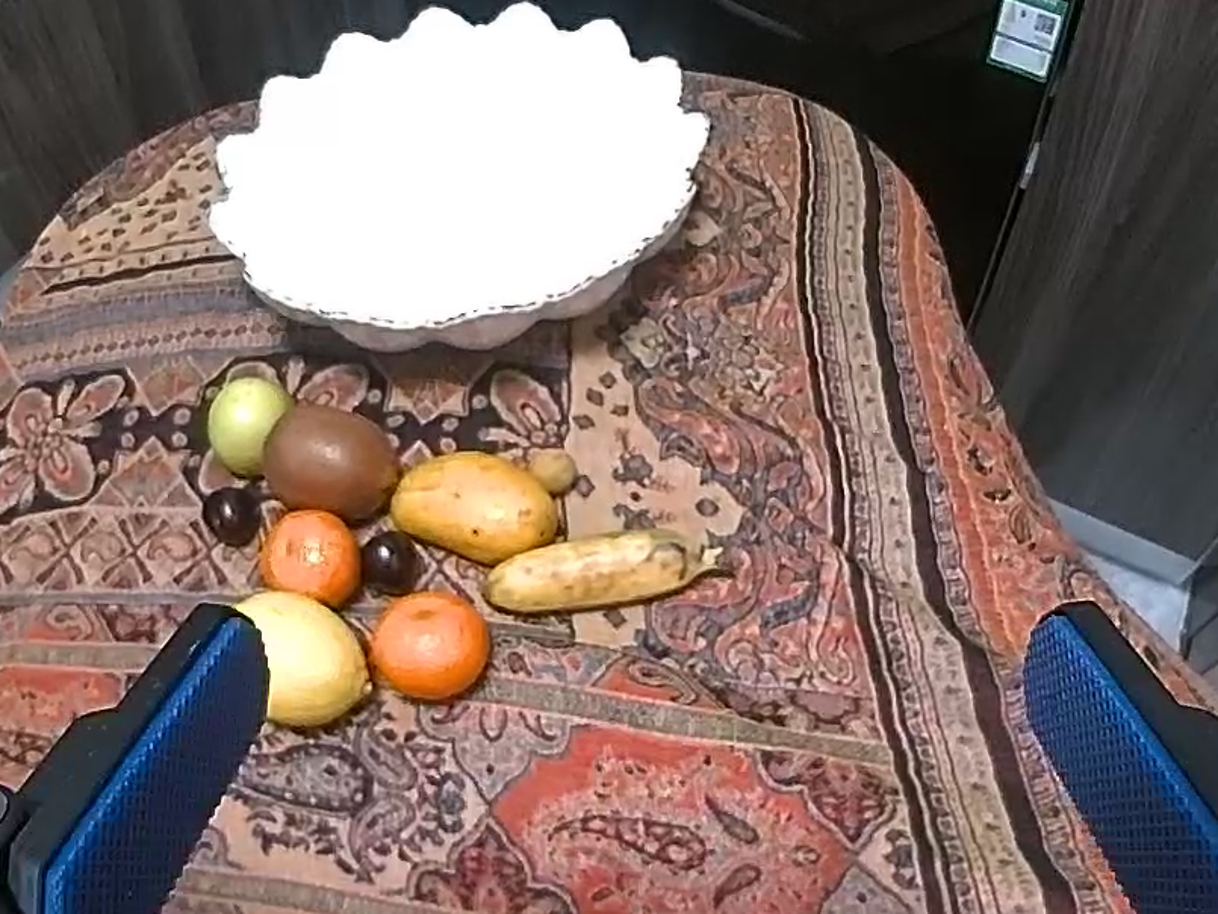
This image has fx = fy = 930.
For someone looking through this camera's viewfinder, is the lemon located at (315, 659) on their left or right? left
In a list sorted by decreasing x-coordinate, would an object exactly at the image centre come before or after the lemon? before
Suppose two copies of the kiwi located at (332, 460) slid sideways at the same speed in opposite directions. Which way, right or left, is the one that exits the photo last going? right
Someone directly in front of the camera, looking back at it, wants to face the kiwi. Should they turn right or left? right
